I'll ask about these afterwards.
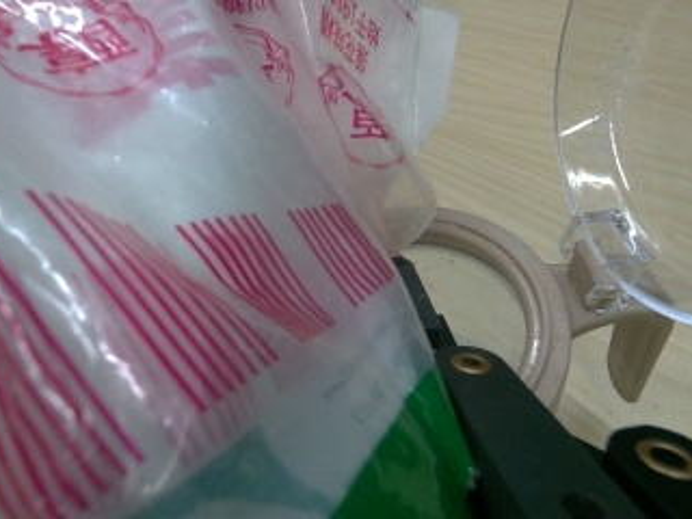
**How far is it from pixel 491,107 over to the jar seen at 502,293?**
0.232 meters

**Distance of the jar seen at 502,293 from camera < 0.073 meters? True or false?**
false

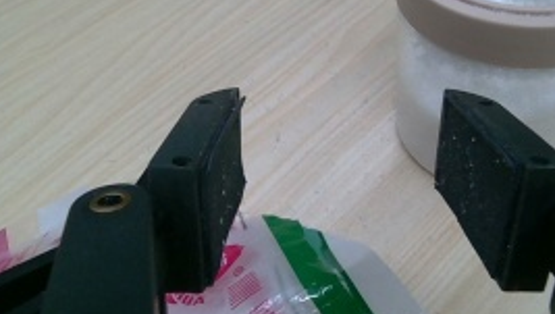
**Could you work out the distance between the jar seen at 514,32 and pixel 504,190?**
0.061 meters

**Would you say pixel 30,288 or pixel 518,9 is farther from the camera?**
pixel 518,9

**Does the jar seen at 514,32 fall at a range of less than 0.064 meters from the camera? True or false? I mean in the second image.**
false

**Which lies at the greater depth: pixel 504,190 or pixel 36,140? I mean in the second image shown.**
pixel 36,140

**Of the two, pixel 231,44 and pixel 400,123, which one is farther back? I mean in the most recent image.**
pixel 231,44

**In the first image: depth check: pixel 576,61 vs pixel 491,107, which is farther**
pixel 491,107

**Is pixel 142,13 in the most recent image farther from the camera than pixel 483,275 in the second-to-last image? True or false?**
true

